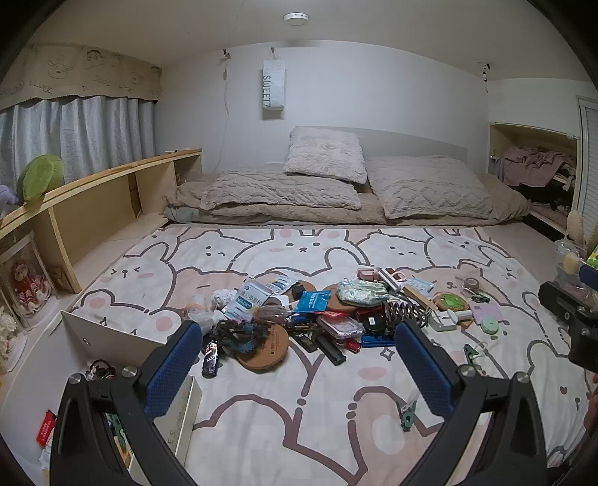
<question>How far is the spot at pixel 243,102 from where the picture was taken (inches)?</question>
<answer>Roughly 41.8 inches.</answer>
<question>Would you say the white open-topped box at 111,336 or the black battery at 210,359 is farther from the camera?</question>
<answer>The black battery is the farther one.</answer>
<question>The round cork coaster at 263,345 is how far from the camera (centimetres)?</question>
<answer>The depth is 36.7 centimetres.</answer>
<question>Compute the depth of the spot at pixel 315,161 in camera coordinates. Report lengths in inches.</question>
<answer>I'd estimate 38.5 inches.</answer>
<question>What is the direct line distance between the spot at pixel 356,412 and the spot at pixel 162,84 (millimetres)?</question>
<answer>Around 1747 millimetres.</answer>
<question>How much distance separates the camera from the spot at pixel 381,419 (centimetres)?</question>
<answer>Close to 24.7 centimetres.</answer>
